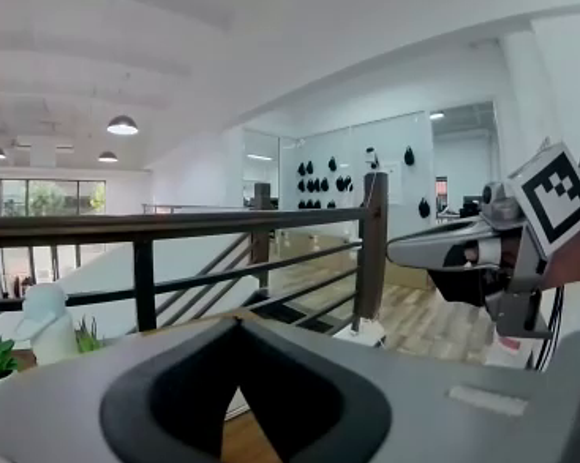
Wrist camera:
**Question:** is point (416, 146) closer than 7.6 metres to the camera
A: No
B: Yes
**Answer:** B

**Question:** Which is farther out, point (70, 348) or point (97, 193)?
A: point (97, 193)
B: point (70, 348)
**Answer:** A

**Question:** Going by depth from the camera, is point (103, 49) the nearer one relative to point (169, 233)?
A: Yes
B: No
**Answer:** B

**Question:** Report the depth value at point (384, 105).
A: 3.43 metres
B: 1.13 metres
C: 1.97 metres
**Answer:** A

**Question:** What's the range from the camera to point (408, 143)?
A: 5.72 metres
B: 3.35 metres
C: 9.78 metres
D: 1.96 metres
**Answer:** B

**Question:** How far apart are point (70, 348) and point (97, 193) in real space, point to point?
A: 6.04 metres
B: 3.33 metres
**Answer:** A

